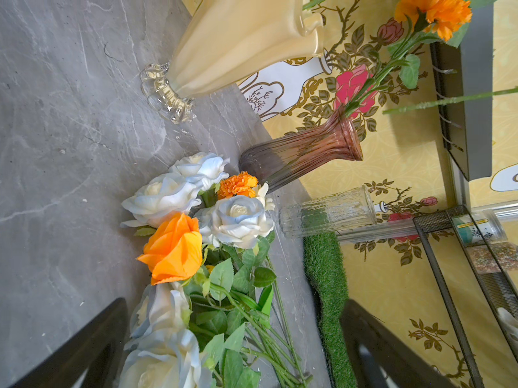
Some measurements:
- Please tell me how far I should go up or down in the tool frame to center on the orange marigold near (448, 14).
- 141 mm up
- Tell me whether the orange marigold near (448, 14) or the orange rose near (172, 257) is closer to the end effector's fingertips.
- the orange rose
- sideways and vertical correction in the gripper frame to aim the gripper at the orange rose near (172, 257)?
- 53 mm left, 53 mm down
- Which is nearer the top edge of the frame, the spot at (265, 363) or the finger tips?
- the finger tips
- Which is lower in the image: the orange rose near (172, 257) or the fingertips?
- the fingertips
